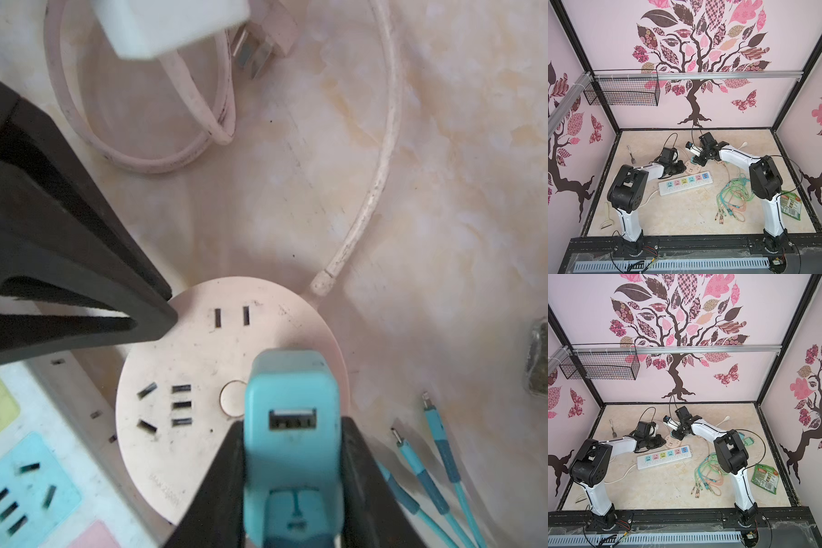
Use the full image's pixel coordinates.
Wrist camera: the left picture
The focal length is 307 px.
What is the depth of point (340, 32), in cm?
19.6
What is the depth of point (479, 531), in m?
0.144
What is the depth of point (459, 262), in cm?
17.9
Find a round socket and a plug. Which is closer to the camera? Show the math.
Round socket: at (193, 361), depth ≈ 13.4 cm
Plug: at (293, 394), depth ≈ 8.1 cm
Comparison: 8.1 < 13.4
Closer to the camera: plug
